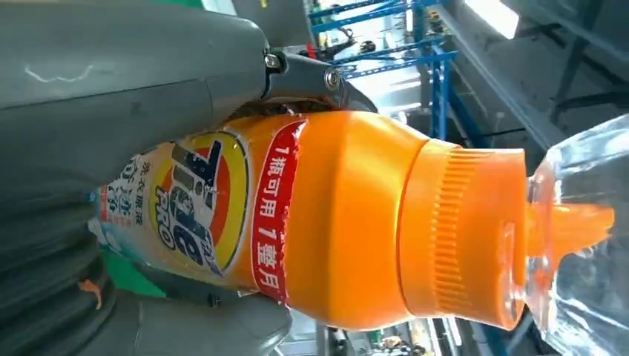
[INFO] the spot at (271, 30) distance from lens (inches): 42
